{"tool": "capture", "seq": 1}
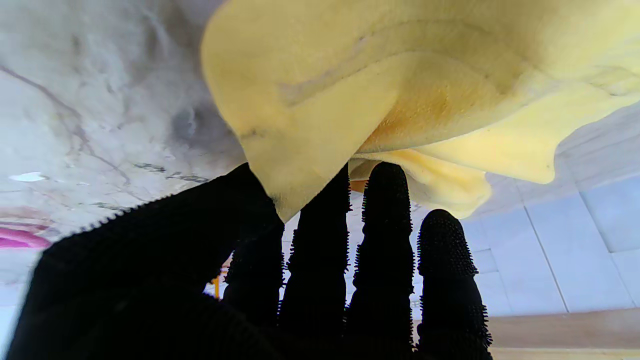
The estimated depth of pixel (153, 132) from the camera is 0.085 m.
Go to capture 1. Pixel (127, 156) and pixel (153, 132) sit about 0.020 m from each other.
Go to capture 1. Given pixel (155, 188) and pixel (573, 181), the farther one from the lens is pixel (573, 181).
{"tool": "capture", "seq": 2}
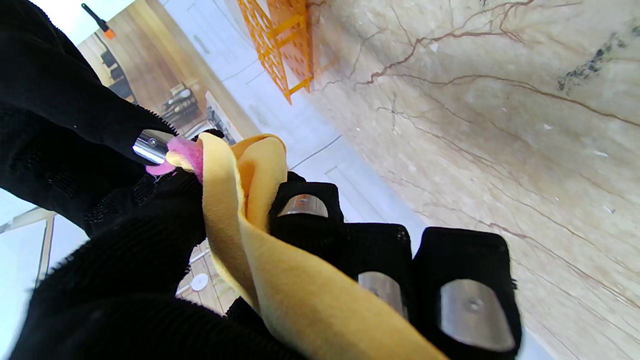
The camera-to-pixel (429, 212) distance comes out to 0.376 m.
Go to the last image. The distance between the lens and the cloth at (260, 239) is 0.070 m.
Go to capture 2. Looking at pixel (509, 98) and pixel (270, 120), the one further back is pixel (270, 120).
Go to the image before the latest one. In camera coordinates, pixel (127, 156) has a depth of 0.096 m.
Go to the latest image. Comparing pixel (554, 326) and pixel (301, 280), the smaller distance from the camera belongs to pixel (301, 280).
